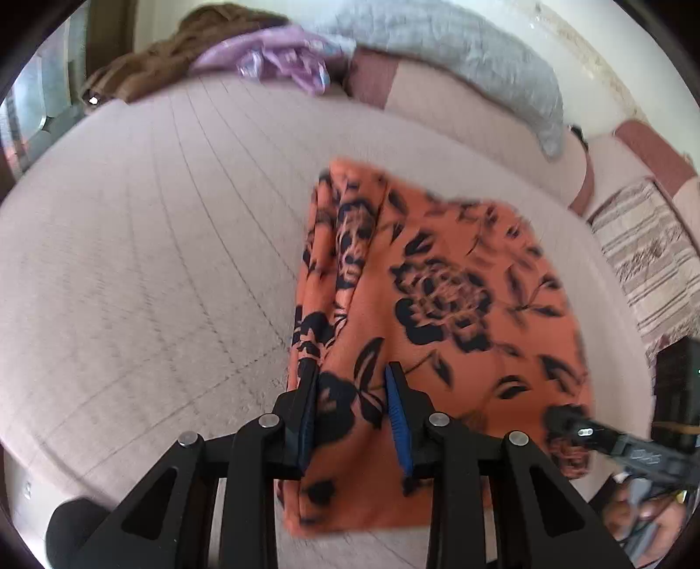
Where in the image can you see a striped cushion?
(647, 254)

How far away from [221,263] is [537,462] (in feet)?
0.688

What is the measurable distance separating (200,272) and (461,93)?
53.3 centimetres

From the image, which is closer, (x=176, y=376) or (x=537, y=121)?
(x=176, y=376)

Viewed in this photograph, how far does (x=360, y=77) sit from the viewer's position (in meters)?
0.394

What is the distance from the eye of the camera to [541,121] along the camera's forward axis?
0.387 m

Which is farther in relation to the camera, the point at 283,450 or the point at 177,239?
the point at 177,239

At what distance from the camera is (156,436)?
0.377 ft

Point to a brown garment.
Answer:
(157, 79)

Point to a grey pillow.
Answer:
(472, 65)

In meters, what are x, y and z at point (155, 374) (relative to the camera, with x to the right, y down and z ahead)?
(-0.121, 0.046, 0.132)

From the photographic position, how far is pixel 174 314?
0.154 m

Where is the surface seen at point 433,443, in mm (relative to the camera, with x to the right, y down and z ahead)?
(26, 43, 71)

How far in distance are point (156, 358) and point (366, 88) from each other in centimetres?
54.9

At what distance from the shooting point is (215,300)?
0.552ft

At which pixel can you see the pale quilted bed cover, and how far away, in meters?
(153, 262), 0.167 meters

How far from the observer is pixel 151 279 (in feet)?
0.527

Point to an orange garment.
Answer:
[437, 306]

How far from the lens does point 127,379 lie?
12.6 cm

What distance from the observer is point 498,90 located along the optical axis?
0.345m
